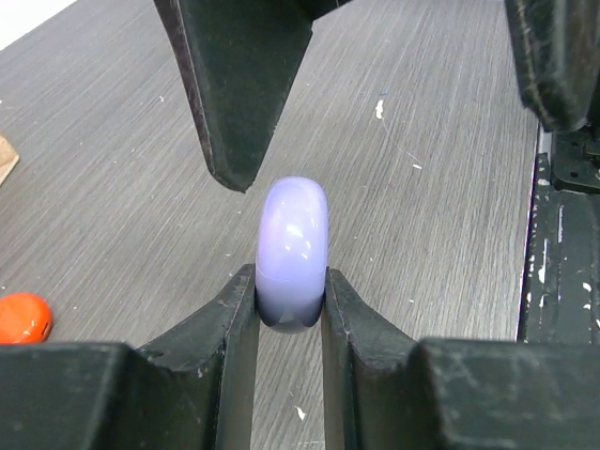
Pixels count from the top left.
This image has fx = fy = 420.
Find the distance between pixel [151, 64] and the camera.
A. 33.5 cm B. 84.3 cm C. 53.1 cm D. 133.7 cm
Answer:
C
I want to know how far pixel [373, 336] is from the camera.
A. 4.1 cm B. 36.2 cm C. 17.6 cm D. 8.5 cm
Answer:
D
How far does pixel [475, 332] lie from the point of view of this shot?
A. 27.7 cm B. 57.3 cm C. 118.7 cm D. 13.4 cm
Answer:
A
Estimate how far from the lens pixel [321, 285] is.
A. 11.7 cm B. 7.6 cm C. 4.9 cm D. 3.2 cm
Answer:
A
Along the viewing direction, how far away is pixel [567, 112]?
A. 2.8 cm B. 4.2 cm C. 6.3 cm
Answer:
C
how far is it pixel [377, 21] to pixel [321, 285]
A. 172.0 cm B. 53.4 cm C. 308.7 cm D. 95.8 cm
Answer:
B
